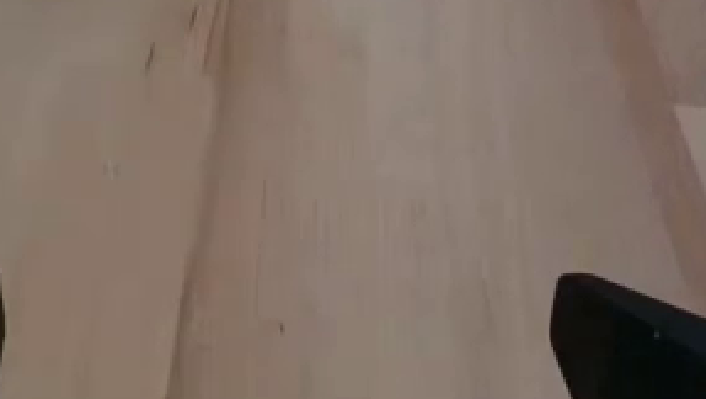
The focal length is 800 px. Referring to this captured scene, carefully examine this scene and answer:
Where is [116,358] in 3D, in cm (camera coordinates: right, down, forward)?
(-5.4, 3.6, 17.7)

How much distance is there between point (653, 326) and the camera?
0.096 m

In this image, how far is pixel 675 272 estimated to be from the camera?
0.222 meters

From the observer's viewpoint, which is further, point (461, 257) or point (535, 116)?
point (535, 116)

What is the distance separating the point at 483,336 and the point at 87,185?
0.351 feet

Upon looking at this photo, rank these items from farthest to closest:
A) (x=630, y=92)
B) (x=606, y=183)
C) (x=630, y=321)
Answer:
1. (x=630, y=92)
2. (x=606, y=183)
3. (x=630, y=321)

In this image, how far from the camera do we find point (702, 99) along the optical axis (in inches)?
10.50

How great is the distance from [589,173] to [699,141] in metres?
0.041

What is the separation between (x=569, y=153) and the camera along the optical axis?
242 millimetres

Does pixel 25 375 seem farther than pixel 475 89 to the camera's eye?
No

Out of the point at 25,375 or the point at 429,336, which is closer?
the point at 25,375

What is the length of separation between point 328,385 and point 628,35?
0.168 m

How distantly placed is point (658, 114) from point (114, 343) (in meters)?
0.177

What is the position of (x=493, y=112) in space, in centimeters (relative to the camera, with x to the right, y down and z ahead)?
(4.1, -2.6, 24.7)

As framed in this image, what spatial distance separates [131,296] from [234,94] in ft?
0.242

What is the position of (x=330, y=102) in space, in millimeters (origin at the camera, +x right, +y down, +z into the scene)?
(-7, -29, 238)

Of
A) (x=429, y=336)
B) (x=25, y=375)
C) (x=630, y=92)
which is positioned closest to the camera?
(x=25, y=375)

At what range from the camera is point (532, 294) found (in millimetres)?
210

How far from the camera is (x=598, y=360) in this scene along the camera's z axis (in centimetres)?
10.5

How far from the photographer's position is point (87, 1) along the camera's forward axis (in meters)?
0.245

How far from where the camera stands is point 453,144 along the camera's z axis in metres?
0.236

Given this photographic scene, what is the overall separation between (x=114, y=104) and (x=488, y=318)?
0.383 ft

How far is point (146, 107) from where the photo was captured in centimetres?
22.3
